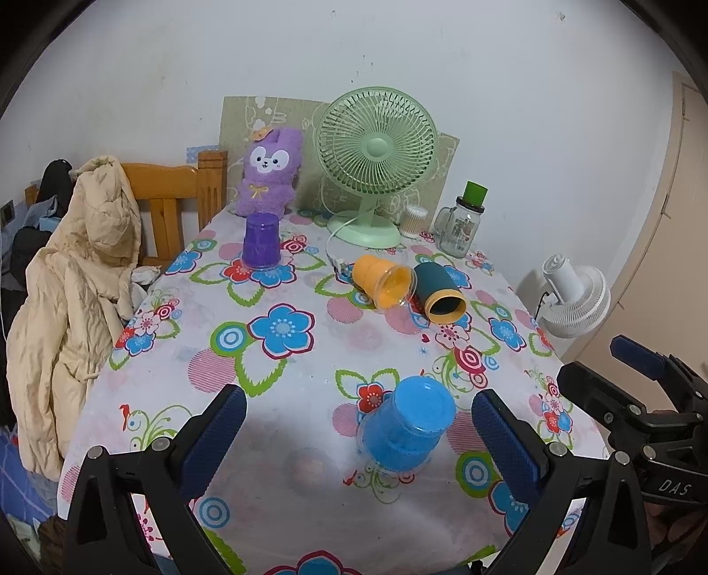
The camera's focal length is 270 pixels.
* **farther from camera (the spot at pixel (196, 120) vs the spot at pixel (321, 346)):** The spot at pixel (196, 120)
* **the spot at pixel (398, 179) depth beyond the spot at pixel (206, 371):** 194mm
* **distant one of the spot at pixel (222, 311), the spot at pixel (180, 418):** The spot at pixel (222, 311)
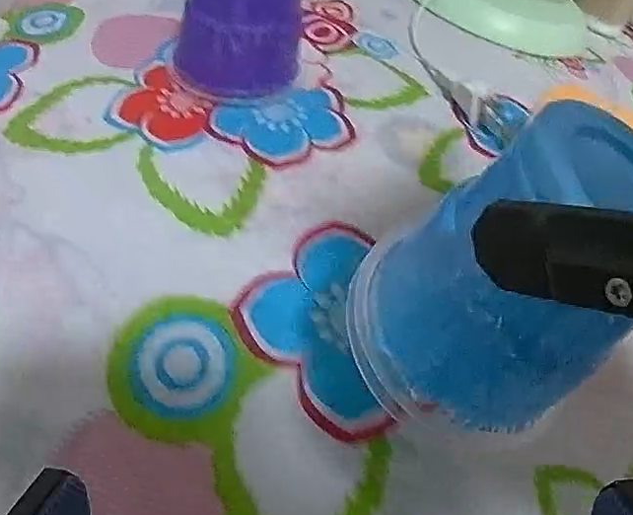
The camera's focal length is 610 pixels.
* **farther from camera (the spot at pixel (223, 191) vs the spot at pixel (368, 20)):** The spot at pixel (368, 20)
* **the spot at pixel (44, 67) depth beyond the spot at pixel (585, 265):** 201mm
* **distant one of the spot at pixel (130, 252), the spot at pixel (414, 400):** The spot at pixel (130, 252)
